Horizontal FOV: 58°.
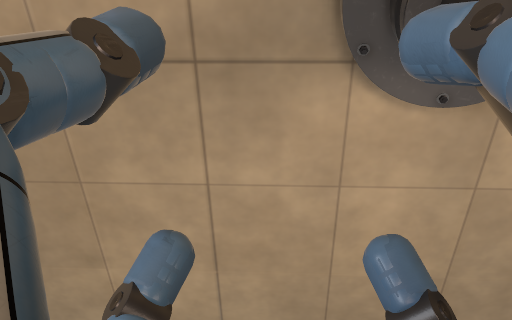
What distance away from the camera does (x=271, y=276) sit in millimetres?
1434

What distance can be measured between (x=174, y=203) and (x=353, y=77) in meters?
0.595

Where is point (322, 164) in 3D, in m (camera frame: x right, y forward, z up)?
(0.170, 1.176, -0.012)

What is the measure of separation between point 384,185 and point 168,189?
57.8cm

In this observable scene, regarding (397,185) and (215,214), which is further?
(215,214)

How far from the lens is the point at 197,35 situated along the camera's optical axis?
3.264 ft

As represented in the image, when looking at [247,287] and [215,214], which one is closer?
[215,214]

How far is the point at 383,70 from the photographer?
3.184 ft

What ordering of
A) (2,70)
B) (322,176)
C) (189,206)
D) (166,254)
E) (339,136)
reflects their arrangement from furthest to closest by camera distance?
1. (189,206)
2. (322,176)
3. (339,136)
4. (166,254)
5. (2,70)

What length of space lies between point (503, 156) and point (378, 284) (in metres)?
1.139

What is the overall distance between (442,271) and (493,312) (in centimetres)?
27.5

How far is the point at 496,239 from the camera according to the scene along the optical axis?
1.295 metres

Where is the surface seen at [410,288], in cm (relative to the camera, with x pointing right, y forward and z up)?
(4.8, 14.3, -4.0)

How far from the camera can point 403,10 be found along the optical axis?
81.5 cm

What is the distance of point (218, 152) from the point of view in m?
1.171

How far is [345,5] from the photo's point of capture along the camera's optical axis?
0.897 meters

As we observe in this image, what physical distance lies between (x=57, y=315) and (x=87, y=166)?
703mm

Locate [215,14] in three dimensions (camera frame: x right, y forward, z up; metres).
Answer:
(-0.085, 0.966, 0.306)

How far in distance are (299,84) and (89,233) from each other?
0.779m

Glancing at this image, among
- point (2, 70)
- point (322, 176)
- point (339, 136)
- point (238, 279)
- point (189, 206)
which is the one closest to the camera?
point (2, 70)

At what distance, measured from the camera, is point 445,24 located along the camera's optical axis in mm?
98

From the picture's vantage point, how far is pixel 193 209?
1288 millimetres

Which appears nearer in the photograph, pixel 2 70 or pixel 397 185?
pixel 2 70
